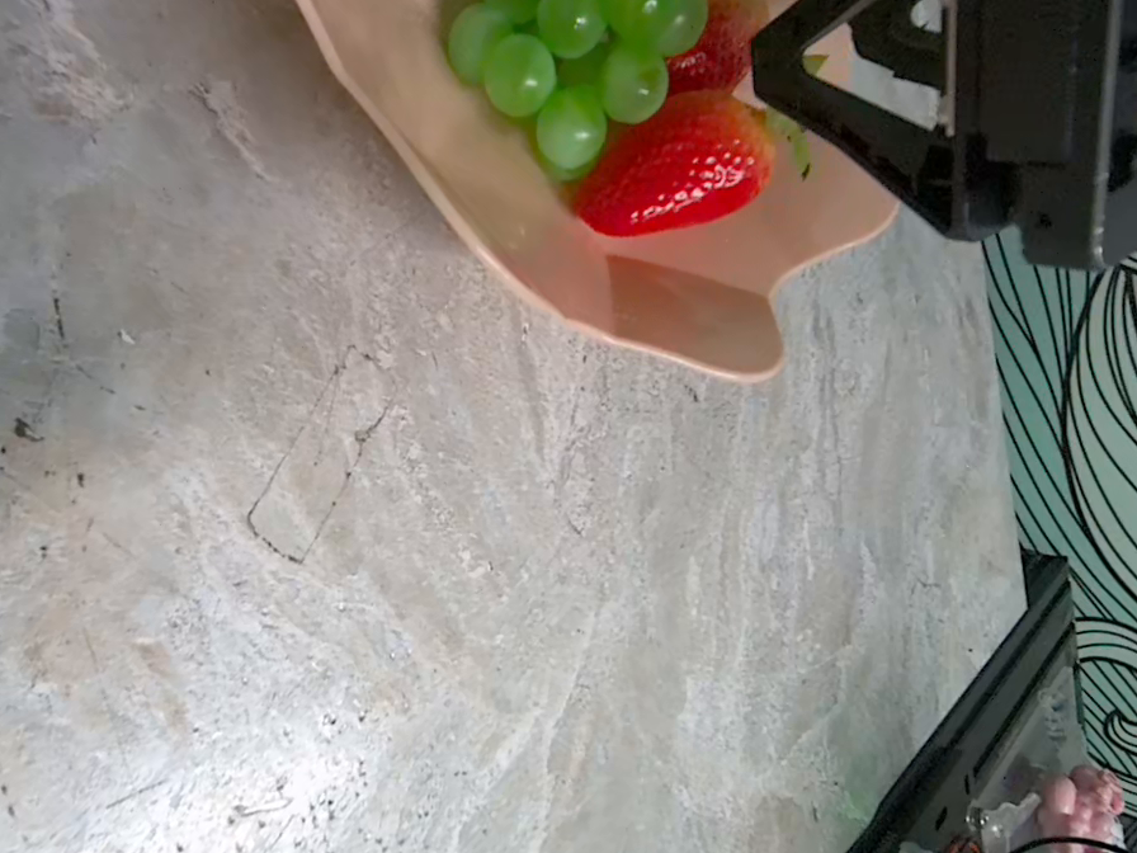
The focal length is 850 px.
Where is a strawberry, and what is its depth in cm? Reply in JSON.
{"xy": [688, 163], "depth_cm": 22.9}
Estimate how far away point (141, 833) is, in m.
0.189
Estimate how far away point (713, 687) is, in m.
0.323
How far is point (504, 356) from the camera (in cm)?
25.7
